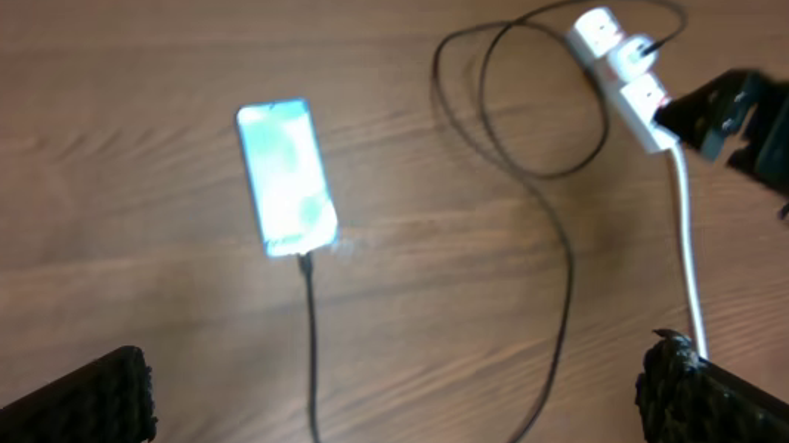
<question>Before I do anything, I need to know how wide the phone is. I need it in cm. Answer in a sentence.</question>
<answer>To fit around the phone, the fingers should spread 7.5 cm.</answer>
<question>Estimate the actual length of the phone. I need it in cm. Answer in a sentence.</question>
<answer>The span of the phone along its longest direction is 16.1 cm.</answer>
